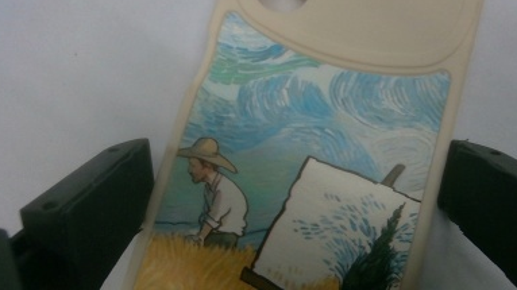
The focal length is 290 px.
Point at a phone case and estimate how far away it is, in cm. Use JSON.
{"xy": [297, 186], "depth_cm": 7.7}
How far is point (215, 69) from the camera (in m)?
0.085
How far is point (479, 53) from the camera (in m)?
0.102
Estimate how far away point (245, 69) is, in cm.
8.4
